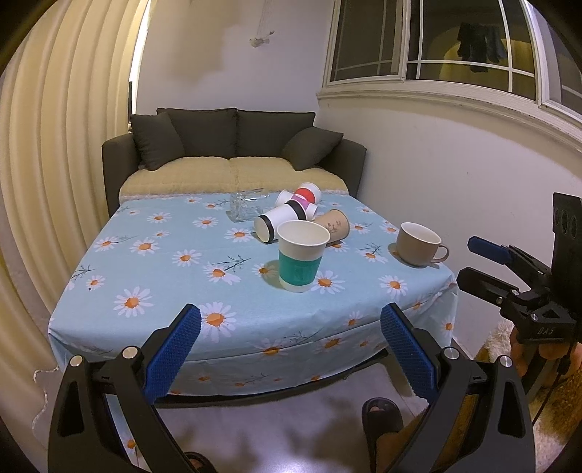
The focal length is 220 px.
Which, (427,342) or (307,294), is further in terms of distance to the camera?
(307,294)

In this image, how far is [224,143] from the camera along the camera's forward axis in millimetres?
1299

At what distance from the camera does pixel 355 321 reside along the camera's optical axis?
0.331m

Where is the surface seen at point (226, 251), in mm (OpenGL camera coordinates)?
(-123, -15, -406)

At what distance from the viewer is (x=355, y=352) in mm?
408

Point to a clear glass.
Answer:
(244, 206)

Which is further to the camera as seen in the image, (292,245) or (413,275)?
(413,275)

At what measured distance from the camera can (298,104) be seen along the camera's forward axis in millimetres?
1471

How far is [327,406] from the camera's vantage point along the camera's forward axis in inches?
20.34

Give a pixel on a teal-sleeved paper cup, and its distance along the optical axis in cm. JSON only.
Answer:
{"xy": [302, 257], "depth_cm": 29.5}

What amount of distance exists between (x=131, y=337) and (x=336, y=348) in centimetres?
32.4

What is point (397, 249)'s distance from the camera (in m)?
0.464

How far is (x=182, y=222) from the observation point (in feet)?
1.580

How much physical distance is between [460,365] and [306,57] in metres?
1.886

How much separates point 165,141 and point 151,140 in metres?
0.112

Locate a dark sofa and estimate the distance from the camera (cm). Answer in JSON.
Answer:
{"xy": [233, 146], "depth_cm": 134.2}

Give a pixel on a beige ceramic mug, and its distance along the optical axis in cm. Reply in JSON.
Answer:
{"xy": [418, 245], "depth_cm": 40.7}

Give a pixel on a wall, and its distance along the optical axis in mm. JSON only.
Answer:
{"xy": [437, 164], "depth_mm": 709}

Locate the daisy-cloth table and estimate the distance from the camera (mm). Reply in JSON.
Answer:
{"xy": [164, 262], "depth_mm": 347}

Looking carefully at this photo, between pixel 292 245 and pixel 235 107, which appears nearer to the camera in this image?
pixel 292 245

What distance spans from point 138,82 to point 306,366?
1.885m

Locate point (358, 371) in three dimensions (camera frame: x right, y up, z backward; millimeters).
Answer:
(215, -419, -630)

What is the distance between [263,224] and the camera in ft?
1.401
